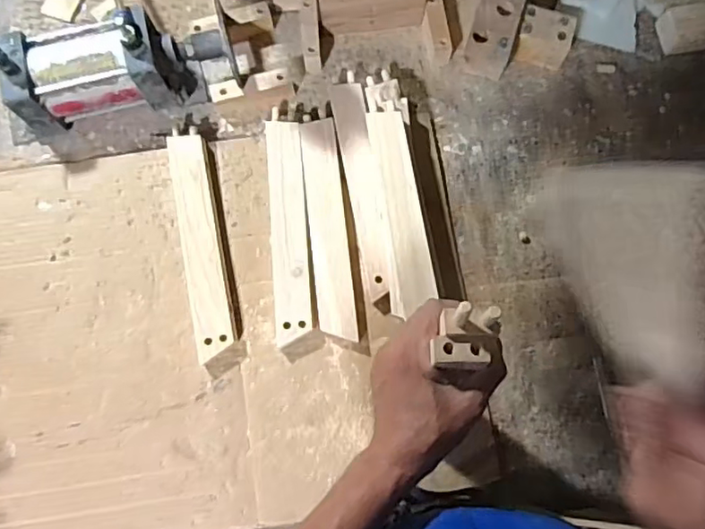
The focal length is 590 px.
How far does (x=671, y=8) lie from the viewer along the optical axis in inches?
31.08

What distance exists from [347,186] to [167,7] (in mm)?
370

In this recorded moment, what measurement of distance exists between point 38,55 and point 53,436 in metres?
0.45

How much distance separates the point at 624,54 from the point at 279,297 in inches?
22.91

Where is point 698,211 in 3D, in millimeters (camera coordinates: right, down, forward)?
(443, -68, 748)

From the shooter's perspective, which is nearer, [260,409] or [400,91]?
[260,409]

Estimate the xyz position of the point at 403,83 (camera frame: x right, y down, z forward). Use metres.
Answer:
(0.069, -0.243, 0.793)

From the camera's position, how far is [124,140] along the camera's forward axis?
0.79 metres

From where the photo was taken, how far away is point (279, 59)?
0.82 metres

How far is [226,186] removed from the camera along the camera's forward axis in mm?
768

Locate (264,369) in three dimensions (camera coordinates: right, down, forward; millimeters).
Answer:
(-106, 127, 717)

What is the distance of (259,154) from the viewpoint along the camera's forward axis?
784 millimetres

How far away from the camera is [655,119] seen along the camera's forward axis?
79.8cm

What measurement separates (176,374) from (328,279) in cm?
21.4

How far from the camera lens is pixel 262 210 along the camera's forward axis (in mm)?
763

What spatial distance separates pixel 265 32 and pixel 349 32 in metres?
0.12

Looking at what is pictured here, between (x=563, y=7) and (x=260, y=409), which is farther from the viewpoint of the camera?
(x=563, y=7)

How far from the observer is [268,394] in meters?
0.71

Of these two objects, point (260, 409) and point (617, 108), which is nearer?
point (260, 409)

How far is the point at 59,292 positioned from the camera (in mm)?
732

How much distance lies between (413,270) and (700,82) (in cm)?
50.6
